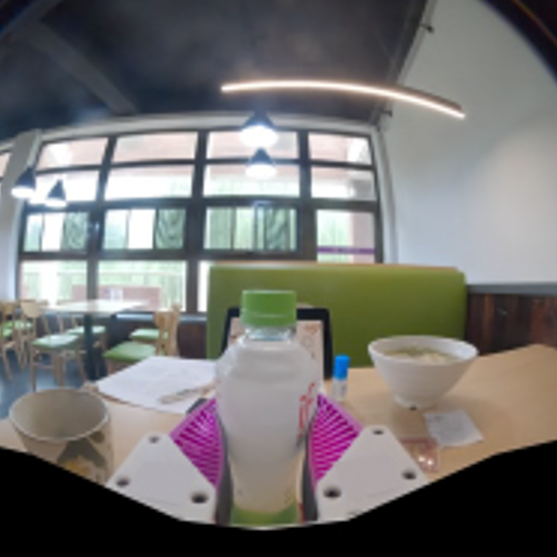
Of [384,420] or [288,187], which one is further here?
[288,187]

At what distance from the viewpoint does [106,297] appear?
284.7 centimetres

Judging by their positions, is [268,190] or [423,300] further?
[268,190]

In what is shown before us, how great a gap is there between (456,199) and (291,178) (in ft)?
7.066

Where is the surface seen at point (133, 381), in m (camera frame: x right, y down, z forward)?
(-0.292, 0.206, 0.440)

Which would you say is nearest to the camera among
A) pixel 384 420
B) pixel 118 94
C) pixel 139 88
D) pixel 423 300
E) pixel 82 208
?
pixel 384 420

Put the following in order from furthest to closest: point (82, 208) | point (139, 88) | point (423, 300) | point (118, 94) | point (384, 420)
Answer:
point (82, 208)
point (139, 88)
point (118, 94)
point (423, 300)
point (384, 420)

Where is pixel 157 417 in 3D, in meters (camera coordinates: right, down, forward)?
(-0.176, 0.203, 0.314)

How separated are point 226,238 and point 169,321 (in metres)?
1.536

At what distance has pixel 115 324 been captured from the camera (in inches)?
102.05

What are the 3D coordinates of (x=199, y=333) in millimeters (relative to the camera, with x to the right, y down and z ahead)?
(-874, 608, 2765)

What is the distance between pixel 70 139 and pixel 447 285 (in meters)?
4.580

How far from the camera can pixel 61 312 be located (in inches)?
57.73

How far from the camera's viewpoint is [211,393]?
0.429 metres

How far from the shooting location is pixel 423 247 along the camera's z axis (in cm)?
211.0

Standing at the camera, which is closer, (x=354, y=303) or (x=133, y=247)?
(x=354, y=303)

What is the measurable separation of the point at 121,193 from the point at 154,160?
0.615 m

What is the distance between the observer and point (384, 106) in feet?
7.899

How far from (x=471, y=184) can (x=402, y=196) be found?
130.2 centimetres

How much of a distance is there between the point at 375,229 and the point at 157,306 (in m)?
2.941

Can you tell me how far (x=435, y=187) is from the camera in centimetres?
177.9

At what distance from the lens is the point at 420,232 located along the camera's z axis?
2167 millimetres

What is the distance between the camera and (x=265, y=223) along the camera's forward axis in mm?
3111
